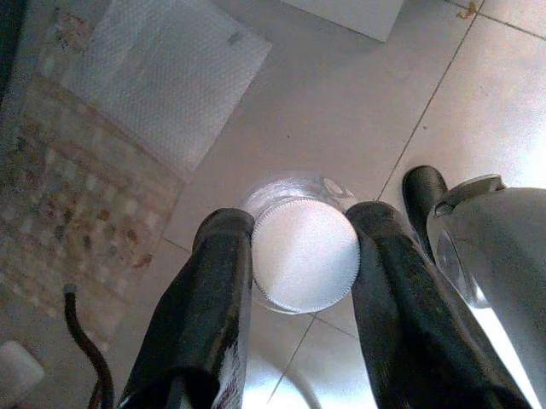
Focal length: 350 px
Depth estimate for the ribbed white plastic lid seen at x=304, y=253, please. Its depth is about 8.6 cm.
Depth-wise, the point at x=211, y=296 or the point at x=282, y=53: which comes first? The point at x=211, y=296, it seems.
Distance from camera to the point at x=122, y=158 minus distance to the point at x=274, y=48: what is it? by 10.2 cm
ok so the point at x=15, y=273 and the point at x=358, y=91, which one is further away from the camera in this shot The point at x=15, y=273 is deeper.
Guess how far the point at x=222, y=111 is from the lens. Approximately 62.9 cm.
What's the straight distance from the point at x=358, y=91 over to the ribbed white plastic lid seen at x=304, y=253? Around 55.3 cm, point to point.
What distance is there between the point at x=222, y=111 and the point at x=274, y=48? My estimate is 13.9 cm.
